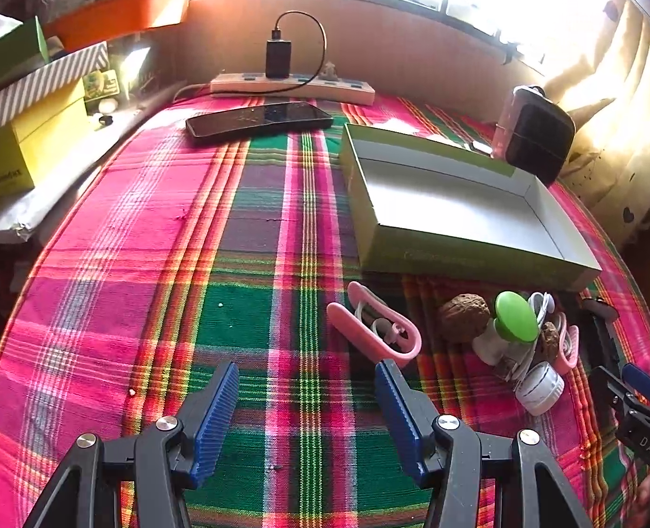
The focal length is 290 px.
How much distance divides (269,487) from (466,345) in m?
0.127

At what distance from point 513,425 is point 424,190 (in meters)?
0.201

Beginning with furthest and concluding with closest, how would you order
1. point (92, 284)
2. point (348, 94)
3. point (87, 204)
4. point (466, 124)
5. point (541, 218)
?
point (466, 124) → point (348, 94) → point (541, 218) → point (87, 204) → point (92, 284)

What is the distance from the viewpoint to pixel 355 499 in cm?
9.1

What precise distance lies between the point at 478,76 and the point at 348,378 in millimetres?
668

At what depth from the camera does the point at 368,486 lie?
0.096 m

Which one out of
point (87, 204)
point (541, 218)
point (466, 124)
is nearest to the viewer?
point (87, 204)

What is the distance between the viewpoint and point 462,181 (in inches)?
10.96

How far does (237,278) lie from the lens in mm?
157

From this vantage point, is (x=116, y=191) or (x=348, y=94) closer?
(x=116, y=191)

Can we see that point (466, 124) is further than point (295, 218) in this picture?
Yes

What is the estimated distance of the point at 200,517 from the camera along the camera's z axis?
7.5 centimetres

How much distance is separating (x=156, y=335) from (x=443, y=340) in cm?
15.4

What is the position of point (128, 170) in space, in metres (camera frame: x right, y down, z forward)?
(-0.182, -0.094, 0.219)

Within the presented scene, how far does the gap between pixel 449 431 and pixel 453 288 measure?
12.2cm

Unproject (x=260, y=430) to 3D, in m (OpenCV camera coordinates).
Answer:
(-0.027, 0.070, 0.106)

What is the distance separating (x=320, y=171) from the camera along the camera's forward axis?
0.244 m

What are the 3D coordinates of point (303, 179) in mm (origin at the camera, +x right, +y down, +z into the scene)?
(-17, -70, 233)

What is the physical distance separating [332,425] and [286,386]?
0.028 meters

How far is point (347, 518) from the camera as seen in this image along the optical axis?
8.5cm

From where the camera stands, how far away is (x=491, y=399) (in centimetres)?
12.9

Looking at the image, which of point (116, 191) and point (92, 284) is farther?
point (116, 191)

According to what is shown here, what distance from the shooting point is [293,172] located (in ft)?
0.781
